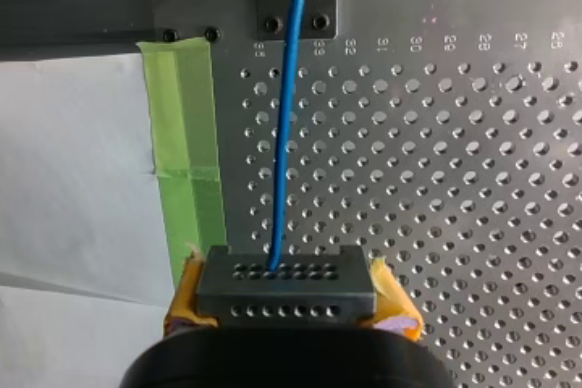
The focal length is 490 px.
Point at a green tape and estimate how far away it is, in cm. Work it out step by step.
Location: (178, 68)
Endpoints: (174, 45), (201, 248)
Size in the image = √((201 - 174)² + (248 - 45)²) = 205 px
True size ≈ 15.4 cm
Depth = focal length · true size / size in the image = 490 · 15.4 / 205 = 36.8 cm
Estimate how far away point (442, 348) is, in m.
0.373
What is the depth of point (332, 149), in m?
0.336
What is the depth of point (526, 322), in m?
0.352
